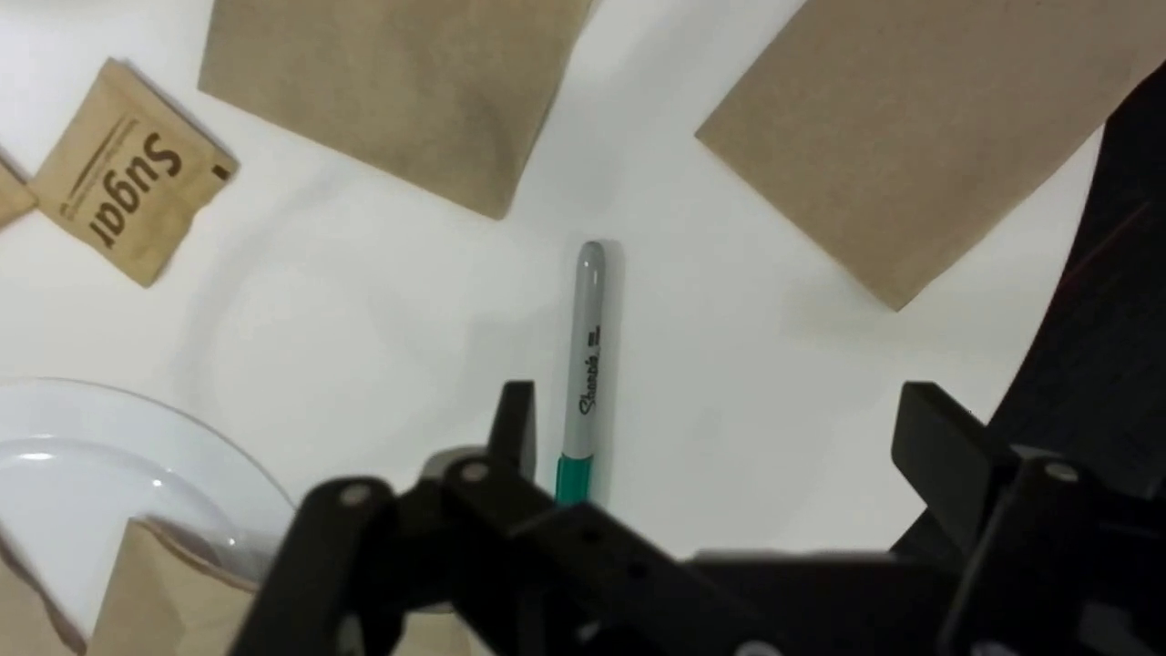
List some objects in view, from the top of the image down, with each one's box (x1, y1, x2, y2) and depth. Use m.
- brown paper napkin: [698, 0, 1166, 309]; 0.228 m
- brown paper napkin: [199, 0, 590, 219]; 0.220 m
- brown sugar packet: [29, 60, 237, 287]; 0.224 m
- brown sugar packet: [0, 162, 36, 228]; 0.228 m
- white plate: [0, 379, 293, 636]; 0.264 m
- brown paper napkin: [87, 520, 469, 656]; 0.279 m

